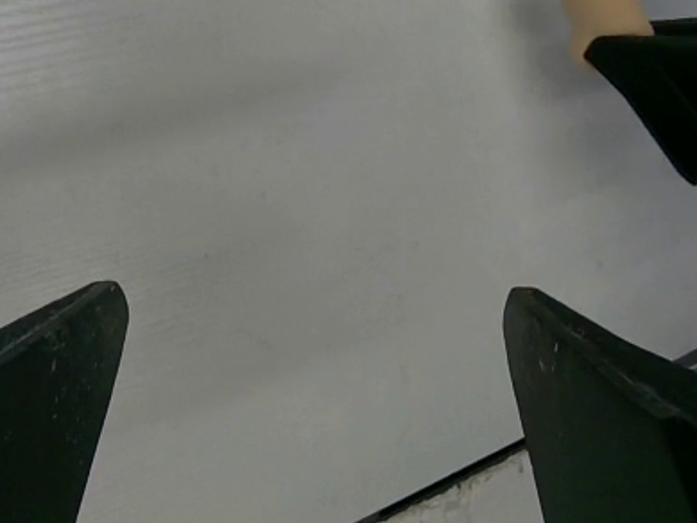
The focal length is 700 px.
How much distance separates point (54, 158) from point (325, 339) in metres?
0.157

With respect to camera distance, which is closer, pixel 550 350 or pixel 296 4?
pixel 550 350

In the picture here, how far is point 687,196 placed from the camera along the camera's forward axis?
1.549 feet

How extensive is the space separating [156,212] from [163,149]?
2.8 centimetres

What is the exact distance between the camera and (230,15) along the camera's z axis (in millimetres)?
305

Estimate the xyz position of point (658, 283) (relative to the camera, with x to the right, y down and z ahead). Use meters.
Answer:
(0.209, 0.015, 0.475)

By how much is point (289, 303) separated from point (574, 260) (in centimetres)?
19.0

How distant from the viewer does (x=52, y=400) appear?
115 mm

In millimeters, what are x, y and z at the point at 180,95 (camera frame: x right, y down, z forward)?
(-74, -73, 303)

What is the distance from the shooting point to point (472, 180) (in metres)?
0.385

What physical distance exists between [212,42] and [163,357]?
0.144 m

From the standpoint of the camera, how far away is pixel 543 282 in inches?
16.72

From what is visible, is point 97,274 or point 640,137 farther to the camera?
point 640,137

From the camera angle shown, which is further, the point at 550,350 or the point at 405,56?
the point at 405,56

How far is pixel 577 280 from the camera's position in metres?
0.438

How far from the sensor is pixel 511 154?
15.53 inches

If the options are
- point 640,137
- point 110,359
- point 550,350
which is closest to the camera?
point 550,350

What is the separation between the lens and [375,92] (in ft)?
1.137

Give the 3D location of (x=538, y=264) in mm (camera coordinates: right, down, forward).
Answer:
(113, 1, 420)

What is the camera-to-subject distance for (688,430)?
0.248 ft

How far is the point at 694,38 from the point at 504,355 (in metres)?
0.207

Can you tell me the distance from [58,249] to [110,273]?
24 millimetres

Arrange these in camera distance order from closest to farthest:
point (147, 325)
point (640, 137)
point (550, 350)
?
point (550, 350)
point (147, 325)
point (640, 137)
